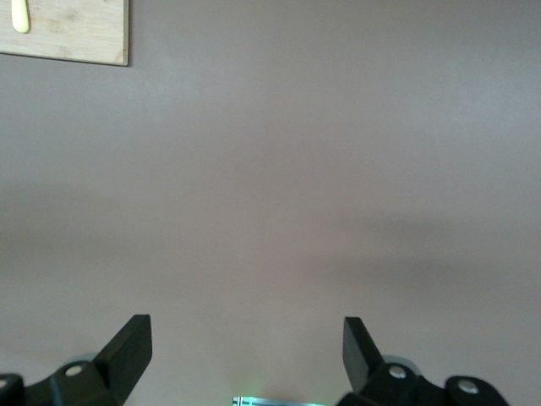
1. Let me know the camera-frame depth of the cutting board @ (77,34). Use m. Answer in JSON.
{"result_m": 0.527}
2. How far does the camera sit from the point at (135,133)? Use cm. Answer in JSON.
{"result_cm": 56.2}
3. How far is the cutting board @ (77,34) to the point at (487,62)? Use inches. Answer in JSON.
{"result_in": 26.1}
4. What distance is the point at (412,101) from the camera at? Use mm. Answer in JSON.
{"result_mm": 534}
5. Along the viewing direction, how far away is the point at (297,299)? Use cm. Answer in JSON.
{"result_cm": 61.9}
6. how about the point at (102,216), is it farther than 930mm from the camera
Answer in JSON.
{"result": false}
